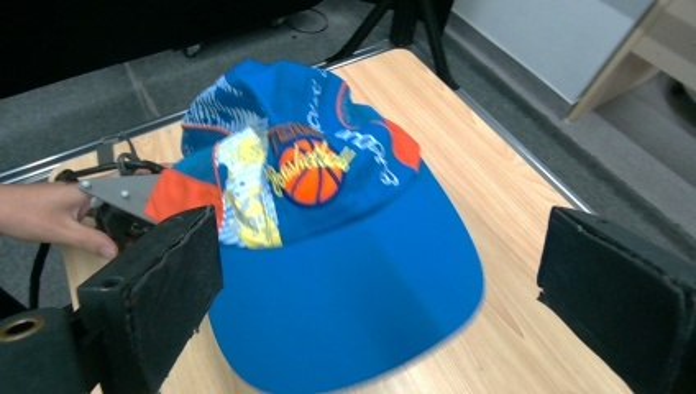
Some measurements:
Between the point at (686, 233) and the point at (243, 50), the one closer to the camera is the point at (686, 233).
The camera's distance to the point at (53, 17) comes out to 112.2 centimeters.
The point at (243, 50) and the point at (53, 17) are 66.1 centimeters apart.
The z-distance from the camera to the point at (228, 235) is 19.3 centimeters.
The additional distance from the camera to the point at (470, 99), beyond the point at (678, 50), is 39.2 centimeters.
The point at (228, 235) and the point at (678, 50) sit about 147.3 centimeters from each other.
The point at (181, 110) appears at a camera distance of 135.6 centimeters.
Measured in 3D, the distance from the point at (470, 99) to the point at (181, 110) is 115.2 centimeters.
